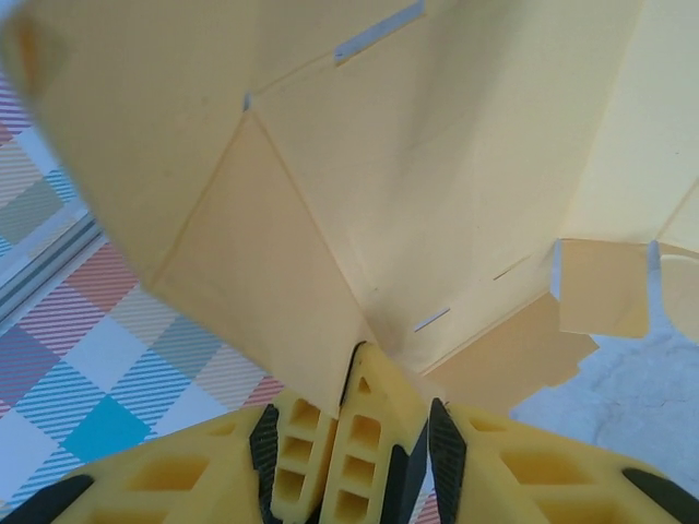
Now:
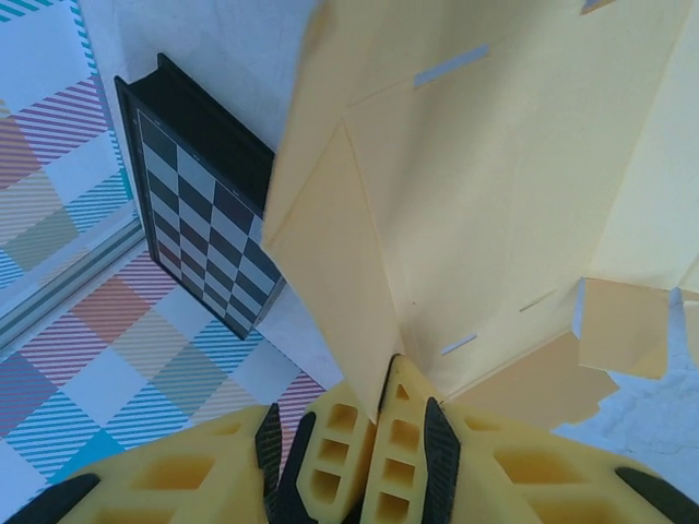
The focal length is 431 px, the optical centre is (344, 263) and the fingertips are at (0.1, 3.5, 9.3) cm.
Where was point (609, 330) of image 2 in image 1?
[594, 294]
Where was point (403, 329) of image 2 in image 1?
[368, 314]
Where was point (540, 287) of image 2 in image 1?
[513, 254]
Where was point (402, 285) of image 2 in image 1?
[360, 273]
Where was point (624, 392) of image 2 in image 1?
[609, 350]
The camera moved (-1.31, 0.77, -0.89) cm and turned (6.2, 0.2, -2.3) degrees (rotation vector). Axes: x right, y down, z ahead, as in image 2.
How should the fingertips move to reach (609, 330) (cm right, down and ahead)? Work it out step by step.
Match in image 1: (594, 294)
Lens distortion: small
Without the rotation = (594, 294) rotated by (-6.2, -0.2, 2.3) degrees = (593, 351)
Shift in y = 351 - 330 = 21 px
Pixels from centre = 351 - 263 = 88 px
Depth = (focal length * move down - pixels from centre * move ahead) / shift = (431 * 0.77 - 88 * (-0.89)) / 21 = (331.87 - (-78.32)) / 21 = 410.19 / 21 = 19.5 cm
Right of the camera ≈ 12.2 cm
Down from the camera ≈ 3.1 cm
Offset = (right, down, depth) - fingertips = (12.2, 3.1, 19.5) - (0.1, 3.5, 9.3) = (12.1, -0.4, 10.2) cm
Is that point where the fingertips would close? no
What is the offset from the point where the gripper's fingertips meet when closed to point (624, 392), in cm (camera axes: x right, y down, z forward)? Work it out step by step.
Match in image 1: (609, 350)
Lens distortion: small, but there's too little parallax to triangulate reliably
Depth by eye ≈ 27.0 cm
Right of the camera ≈ 17.8 cm
Down from the camera ≈ 8.2 cm
Offset = (right, down, depth) - fingertips = (17.8, 8.2, 27.0) - (0.1, 3.5, 9.3) = (17.7, 4.7, 17.7) cm
Is that point where the fingertips would close? no
